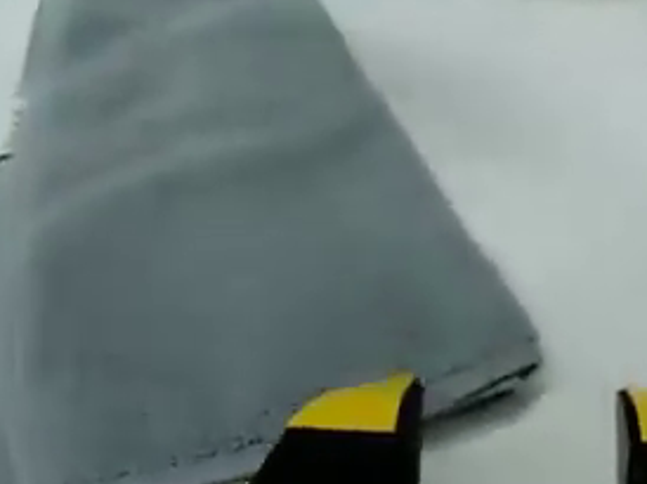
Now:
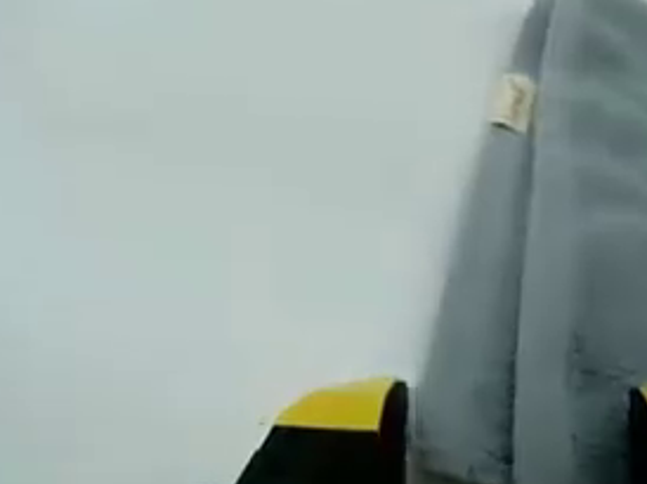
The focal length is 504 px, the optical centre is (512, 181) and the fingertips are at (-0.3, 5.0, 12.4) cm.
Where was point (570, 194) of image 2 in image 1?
[32, 195]
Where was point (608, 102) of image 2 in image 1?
[91, 82]
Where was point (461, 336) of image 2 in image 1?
out of view
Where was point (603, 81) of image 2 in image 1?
[90, 63]
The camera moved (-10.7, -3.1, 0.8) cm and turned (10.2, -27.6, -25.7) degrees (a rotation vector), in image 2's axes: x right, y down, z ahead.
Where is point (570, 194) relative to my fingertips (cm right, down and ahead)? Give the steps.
Same point in image 1: (32, 195)
Lens distortion: too large to triangulate
Depth ~ 17.8 cm
Right of the camera = (x - centre x) * depth / focal length = (570 - 512) * 17.8 / 504 = 2.0 cm
Down from the camera = (y - centre y) * depth / focal length = (194 - 181) * 17.8 / 504 = 0.5 cm
From the fingertips = (right, down, depth) - fingertips = (2.0, 0.5, 17.8) - (-0.3, 5.0, 12.4) = (2.3, -4.5, 5.4) cm
Between the fingers? no
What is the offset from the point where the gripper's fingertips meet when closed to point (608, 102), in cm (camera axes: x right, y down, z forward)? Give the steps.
Same point in image 1: (91, 82)
Lens distortion: too large to triangulate
Depth ~ 22.8 cm
Right of the camera = (x - centre x) * depth / focal length = (608 - 512) * 22.8 / 504 = 4.3 cm
Down from the camera = (y - centre y) * depth / focal length = (102 - 181) * 22.8 / 504 = -3.6 cm
From the fingertips = (right, down, depth) - fingertips = (4.3, -3.6, 22.8) - (-0.3, 5.0, 12.4) = (4.6, -8.6, 10.4) cm
Between the fingers? no
